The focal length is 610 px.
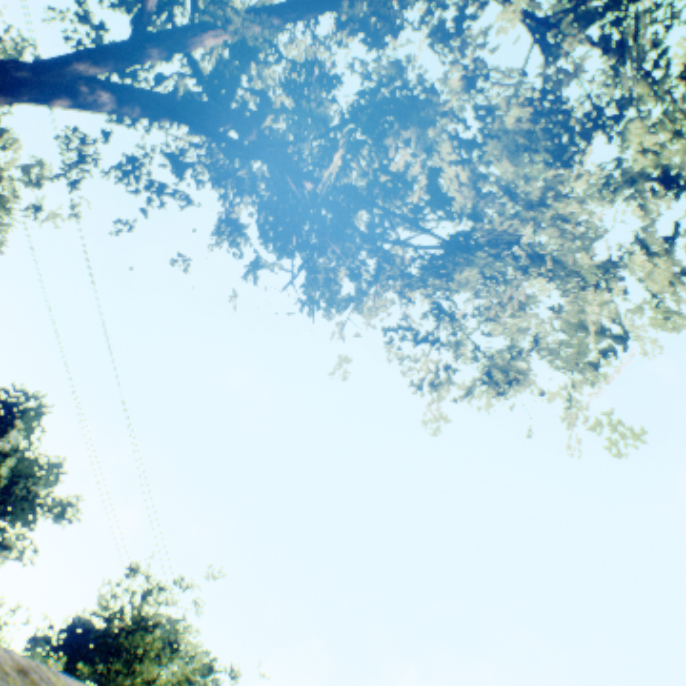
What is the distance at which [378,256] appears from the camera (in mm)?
12615

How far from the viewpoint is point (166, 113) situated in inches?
304

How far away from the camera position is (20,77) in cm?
575

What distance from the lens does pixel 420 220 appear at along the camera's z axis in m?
12.2

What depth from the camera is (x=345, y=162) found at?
1066cm

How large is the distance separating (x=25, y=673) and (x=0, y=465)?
238 ft

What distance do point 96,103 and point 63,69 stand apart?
68 centimetres

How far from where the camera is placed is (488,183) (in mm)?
9467

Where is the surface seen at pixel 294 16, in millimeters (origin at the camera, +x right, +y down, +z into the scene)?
(-624, -4170, 7241)

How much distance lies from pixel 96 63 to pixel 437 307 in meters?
9.37

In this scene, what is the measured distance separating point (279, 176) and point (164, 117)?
15.0 ft

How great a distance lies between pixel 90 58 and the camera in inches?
241

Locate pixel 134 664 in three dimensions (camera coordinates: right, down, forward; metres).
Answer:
(-15.81, 23.48, 47.80)

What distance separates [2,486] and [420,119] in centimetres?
8018

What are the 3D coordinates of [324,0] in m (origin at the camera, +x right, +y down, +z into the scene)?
(-0.24, -4.38, 7.28)

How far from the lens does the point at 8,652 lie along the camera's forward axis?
8.30 meters

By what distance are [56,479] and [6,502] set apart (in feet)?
27.5

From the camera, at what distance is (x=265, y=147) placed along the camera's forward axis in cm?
798
